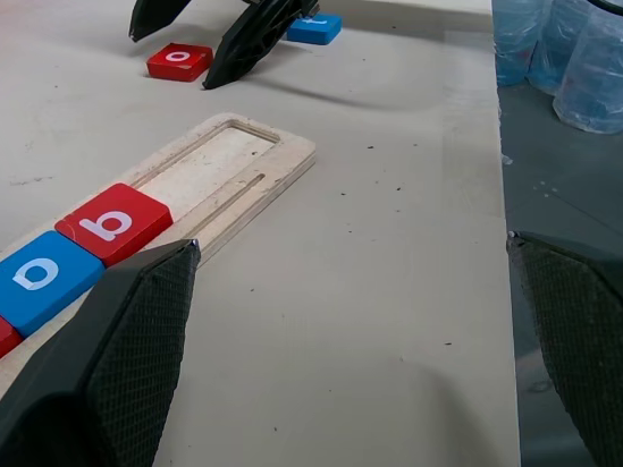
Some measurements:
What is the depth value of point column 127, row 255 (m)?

0.161

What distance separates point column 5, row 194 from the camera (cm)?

19.9

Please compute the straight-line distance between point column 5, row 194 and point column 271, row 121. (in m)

0.129

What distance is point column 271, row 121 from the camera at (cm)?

23.6

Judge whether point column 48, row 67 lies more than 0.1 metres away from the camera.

Yes

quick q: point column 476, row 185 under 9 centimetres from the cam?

No

